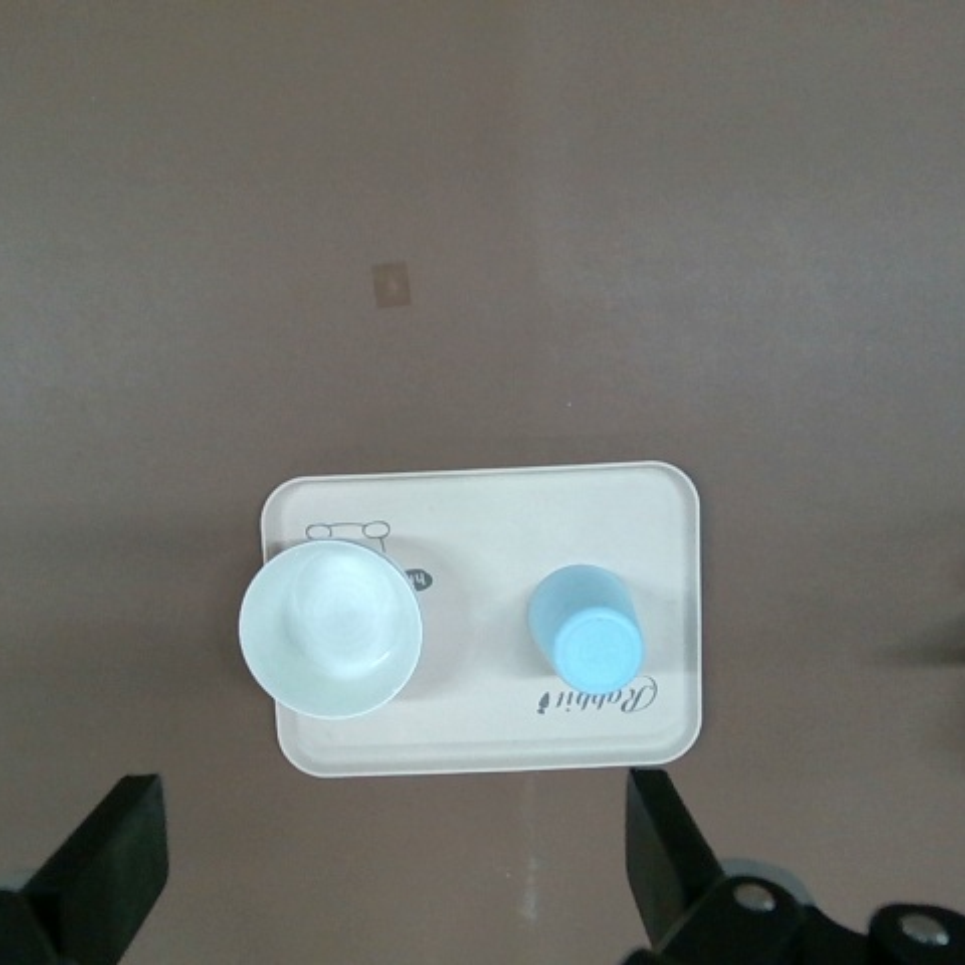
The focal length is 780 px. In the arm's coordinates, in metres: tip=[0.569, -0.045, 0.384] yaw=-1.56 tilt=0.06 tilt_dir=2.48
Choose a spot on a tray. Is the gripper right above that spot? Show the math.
Tray: pixel (475, 537)
Where the gripper would land: (453, 506)
Error right in the image ~ 0.015 m
Error up in the image ~ -0.022 m
Image right, in the arm's axes = (cos(yaw), sin(yaw)) = (cos(-1.56), sin(-1.56)) = (0.011, -1.000)
Image up, in the arm's axes = (-sin(yaw), cos(yaw)) = (1.000, 0.011)
Move = error right * image right + error up * image up = 0.015 * (0.011, -1.000) + (-0.022) * (1.000, 0.011) = (-0.022, -0.015) m
New position = tip + move = (0.569, -0.045) + (-0.022, -0.015) = (0.547, -0.060) m
Distance to move = sqrt((-0.022)**2 + (-0.015)**2) = 0.027 m
Lined up (within 0.02 m)? 0.027 >= 0.02, so no
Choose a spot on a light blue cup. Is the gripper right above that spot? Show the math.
Light blue cup: pixel (584, 622)
Where the gripper would land: (453, 506)
Error right in the image ~ 0.079 m
Error up in the image ~ -0.059 m
Image right, in the arm's axes = (cos(yaw), sin(yaw)) = (cos(-1.56), sin(-1.56)) = (0.011, -1.000)
Image up, in the arm's axes = (-sin(yaw), cos(yaw)) = (1.000, 0.011)
Move = error right * image right + error up * image up = 0.079 * (0.011, -1.000) + (-0.059) * (1.000, 0.011) = (-0.058, -0.080) m
New position = tip + move = (0.569, -0.045) + (-0.058, -0.080) = (0.511, -0.125) m
Distance to move = sqrt((-0.058)**2 + (-0.080)**2) = 0.099 m
Lined up (within 0.02 m)? 0.099 >= 0.02, so no
